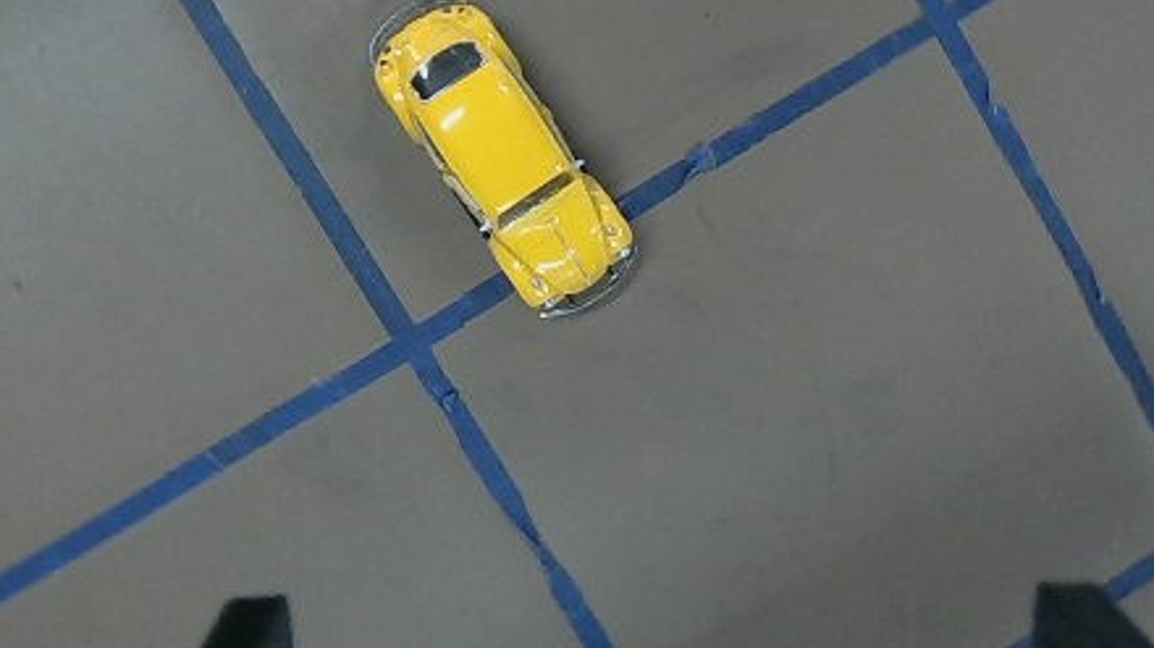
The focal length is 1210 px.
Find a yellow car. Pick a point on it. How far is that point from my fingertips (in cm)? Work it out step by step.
Where the fingertips would meet: at (655, 629), depth ≈ 16.0 cm
Yellow car: at (444, 69), depth ≈ 42.3 cm
Ahead = object depth - fingertip depth = 42.3 - 16.0 = 26.3 cm
Right of the fingertips ≈ -5.6 cm
Down from the fingertips ≈ -9.6 cm
Straight-line distance = √(ahead² + right² + down²) = √(26.3² + (-5.6)² + (-9.6)²) = 28.6 cm
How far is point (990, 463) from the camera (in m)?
0.485
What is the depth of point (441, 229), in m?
0.459
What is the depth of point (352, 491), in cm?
46.1
